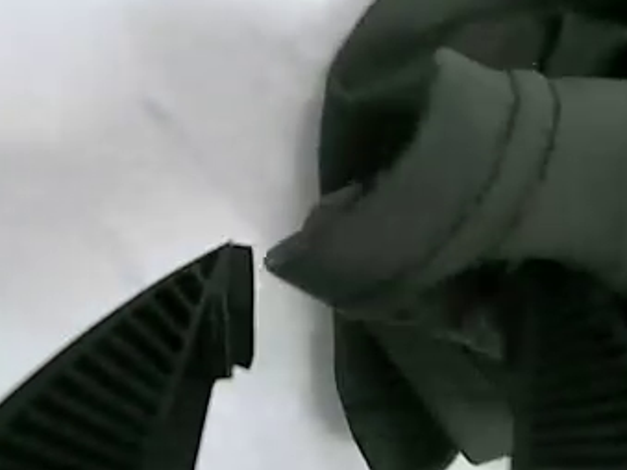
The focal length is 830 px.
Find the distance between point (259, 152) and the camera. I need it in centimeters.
19 cm
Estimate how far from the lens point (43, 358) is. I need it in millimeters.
201 mm
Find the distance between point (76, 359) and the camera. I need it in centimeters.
10 cm
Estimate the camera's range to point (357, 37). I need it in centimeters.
16 cm
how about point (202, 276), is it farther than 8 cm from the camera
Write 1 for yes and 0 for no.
1
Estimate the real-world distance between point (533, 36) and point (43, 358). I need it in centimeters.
13 cm
